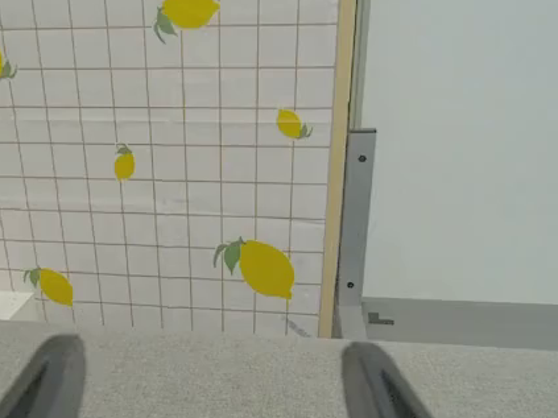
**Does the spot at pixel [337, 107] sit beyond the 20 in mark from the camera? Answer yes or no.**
Yes

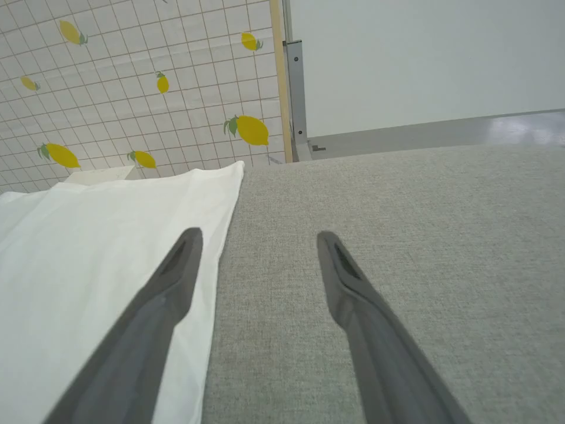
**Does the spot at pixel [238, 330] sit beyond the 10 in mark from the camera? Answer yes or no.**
No

